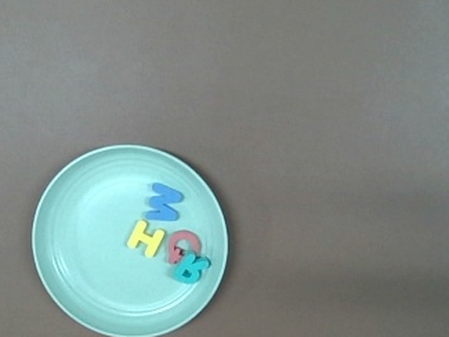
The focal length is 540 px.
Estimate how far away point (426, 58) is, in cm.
50.7
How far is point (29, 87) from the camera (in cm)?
54.9
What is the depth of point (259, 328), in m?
0.567
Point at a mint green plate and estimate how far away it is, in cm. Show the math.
Position in the image: (84, 243)
Opposite edges: (32, 242), (228, 242)
Span in pixels = 228 - 32 = 196 px
Physical span ≈ 20.0 cm
Distance = focal length · physical span / span in pixels = 540 · 20.0 / 196 = 55.1 cm
